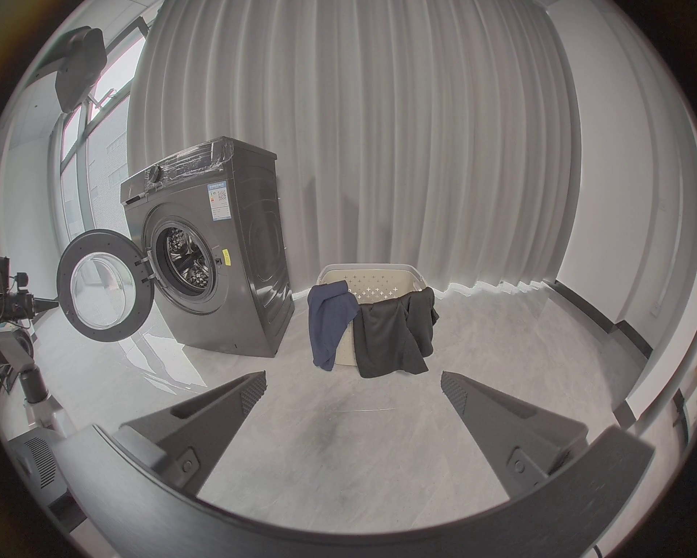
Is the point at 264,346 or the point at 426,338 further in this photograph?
the point at 264,346

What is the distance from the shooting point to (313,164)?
857mm

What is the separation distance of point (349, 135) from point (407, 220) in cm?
55.4

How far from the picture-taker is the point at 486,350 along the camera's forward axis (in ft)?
2.44

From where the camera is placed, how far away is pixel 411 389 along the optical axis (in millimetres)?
622

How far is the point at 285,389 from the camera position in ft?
2.07

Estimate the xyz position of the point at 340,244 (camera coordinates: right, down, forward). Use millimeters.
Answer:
(-46, -207, 1149)

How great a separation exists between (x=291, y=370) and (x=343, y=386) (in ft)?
0.74

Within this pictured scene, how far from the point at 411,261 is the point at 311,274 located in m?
0.64

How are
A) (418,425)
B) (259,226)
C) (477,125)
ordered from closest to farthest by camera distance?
(418,425) → (259,226) → (477,125)

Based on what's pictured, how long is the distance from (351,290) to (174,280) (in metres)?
0.78

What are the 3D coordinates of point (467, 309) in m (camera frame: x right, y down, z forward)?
(0.721, 0.187, 1.036)

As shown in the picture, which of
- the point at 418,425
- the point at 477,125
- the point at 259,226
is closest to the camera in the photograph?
the point at 418,425

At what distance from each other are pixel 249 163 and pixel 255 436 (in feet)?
2.91

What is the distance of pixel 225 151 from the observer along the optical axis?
1.308 feet

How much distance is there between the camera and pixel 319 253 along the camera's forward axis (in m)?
1.08

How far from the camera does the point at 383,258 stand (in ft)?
3.68

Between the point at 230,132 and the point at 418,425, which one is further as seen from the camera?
the point at 230,132

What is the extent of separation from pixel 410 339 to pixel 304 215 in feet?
2.83

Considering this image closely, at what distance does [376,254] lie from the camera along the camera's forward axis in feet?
3.72

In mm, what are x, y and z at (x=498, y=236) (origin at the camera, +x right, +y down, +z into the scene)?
(1005, -287, 1056)

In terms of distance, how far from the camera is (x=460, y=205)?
93.6 centimetres

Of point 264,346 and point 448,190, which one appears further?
point 448,190
